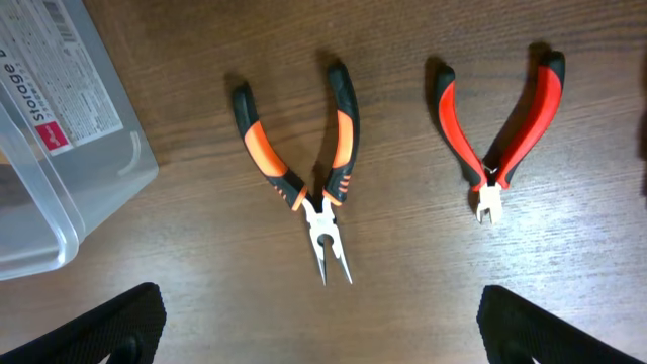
If a robot misplaced the pliers near 286,182 onto the white label near 41,44's location, which direction in the image fixes it, left or right? Return JSON.
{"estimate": "right"}
Would a gripper starting at the right edge of the image have less or more risk of hitting the white label near 41,44 than one at the left edge? Return JSON.
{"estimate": "less"}
In top-left-origin pixel coordinates, would checking whether the y of the white label near 41,44 exceeds the y of the pliers near 286,182 return true? Return JSON.
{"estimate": "no"}
